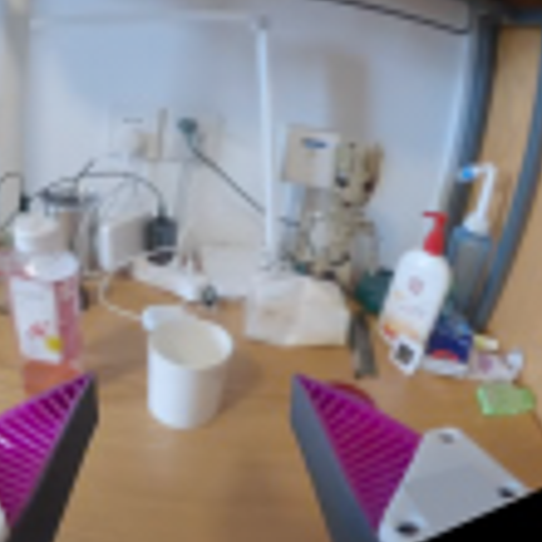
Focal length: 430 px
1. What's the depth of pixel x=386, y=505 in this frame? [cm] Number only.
8.5
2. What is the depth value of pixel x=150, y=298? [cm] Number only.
59.1
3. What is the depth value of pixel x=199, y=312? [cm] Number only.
58.1
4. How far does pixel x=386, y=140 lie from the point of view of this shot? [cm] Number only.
68.0
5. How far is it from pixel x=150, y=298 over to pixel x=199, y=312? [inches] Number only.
3.0
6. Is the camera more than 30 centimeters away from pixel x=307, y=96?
Yep.
